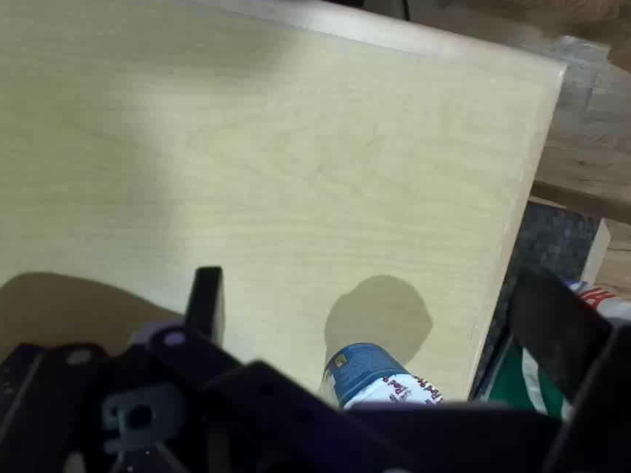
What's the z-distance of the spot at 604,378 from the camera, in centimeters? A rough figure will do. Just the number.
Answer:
10
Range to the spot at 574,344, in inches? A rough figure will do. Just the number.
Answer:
5
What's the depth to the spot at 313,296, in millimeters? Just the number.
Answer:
491
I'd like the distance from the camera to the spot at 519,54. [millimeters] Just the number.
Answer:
483
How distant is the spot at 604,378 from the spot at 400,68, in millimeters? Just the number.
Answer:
396
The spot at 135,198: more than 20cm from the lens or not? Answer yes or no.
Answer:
yes
